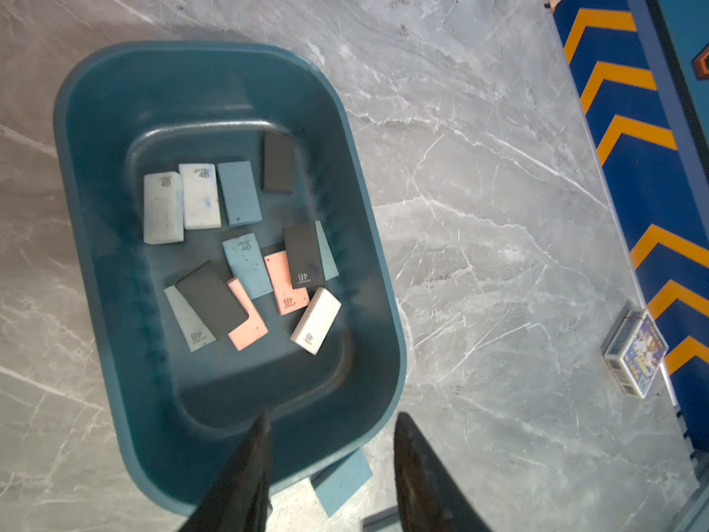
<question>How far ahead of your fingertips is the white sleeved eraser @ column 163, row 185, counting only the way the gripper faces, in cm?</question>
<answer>14.3</answer>
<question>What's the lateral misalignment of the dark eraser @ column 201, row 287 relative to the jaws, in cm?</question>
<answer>left by 8.5</answer>
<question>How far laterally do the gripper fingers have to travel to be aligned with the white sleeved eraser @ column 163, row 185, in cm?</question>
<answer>left by 11.8</answer>
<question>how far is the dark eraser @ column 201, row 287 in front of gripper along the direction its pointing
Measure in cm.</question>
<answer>10.1</answer>
